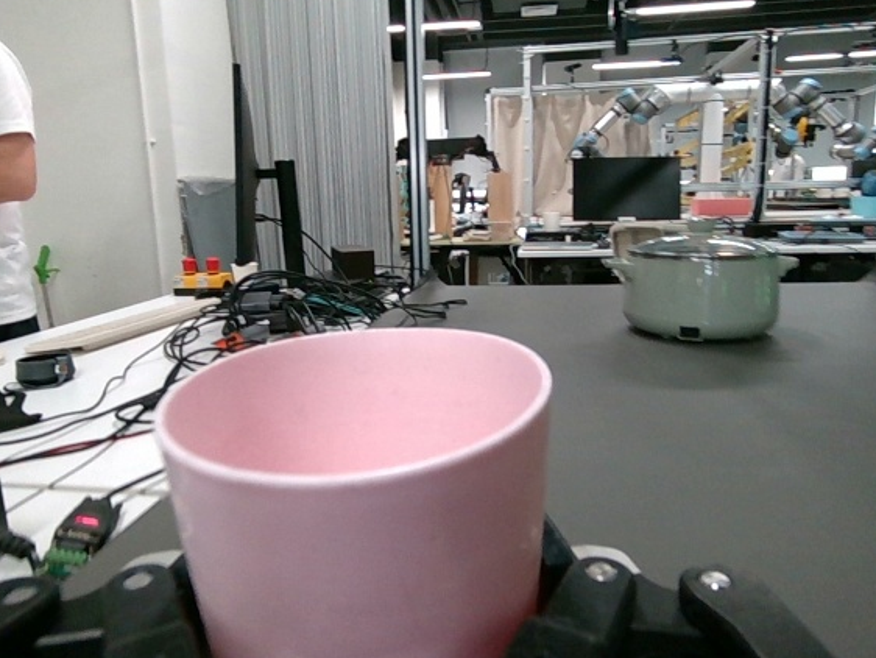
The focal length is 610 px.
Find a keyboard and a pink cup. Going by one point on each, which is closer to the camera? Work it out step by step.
Keyboard: pixel (89, 339), depth ≈ 110.1 cm
Pink cup: pixel (307, 580), depth ≈ 8.7 cm
Compare the depths: 8.7 < 110.1
Closer: pink cup
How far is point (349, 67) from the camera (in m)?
2.693
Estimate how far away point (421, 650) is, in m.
0.093
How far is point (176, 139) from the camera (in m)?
2.363
